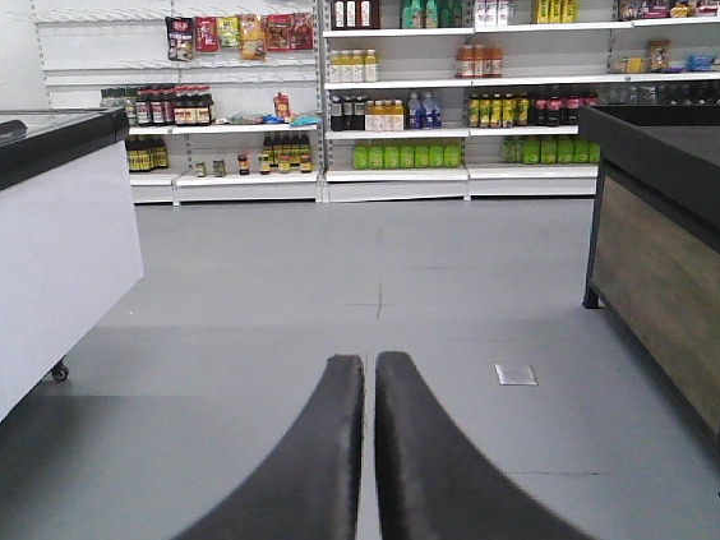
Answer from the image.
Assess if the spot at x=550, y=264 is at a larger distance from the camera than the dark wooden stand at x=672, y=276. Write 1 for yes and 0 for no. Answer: 1
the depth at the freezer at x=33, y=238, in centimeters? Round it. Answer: Approx. 136 centimeters.
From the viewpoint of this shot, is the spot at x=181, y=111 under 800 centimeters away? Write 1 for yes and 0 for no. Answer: 1
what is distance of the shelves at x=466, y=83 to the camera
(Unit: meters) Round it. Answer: Approx. 3.74 meters.
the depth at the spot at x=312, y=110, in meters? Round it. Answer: Approx. 4.13 meters.
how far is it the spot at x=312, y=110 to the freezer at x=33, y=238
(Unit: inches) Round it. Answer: Approx. 117 inches.
